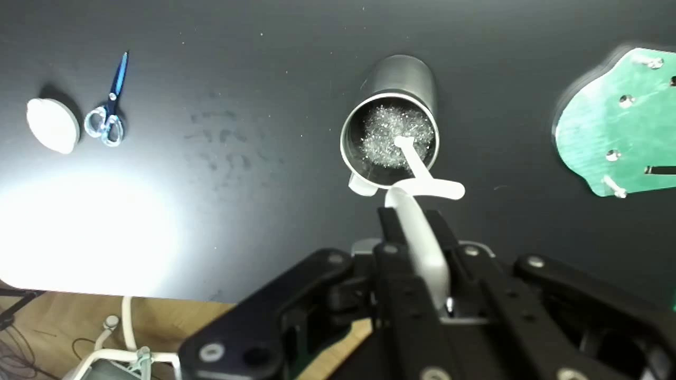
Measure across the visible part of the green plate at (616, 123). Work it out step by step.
True span ≈ 18.3 cm
Edges: (614, 53), (614, 195)
Span in pixels = 195 - 53 = 142 px
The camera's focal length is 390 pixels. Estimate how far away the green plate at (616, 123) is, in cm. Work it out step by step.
Depth = focal length × true span / span in pixels = 390 × 18.3 / 142 = 50.3 cm
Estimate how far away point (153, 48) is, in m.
0.57
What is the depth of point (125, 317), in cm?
164.0
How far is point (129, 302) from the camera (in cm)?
170.4
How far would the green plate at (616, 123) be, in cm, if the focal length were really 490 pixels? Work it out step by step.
Depth = focal length × true span / span in pixels = 490 × 18.3 / 142 = 63.1 cm
